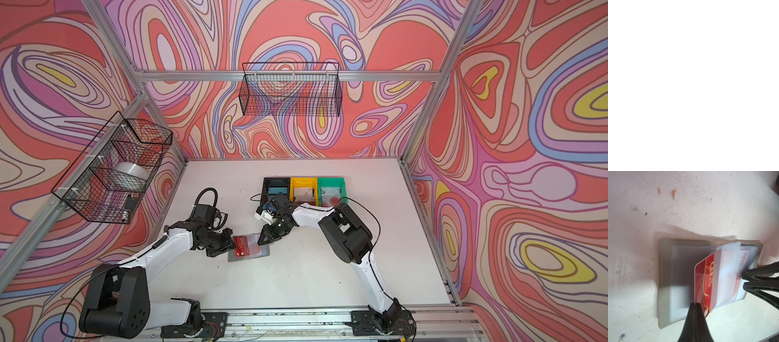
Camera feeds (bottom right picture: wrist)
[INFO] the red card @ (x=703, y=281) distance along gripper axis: 0.9 inches
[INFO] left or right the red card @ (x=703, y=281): right
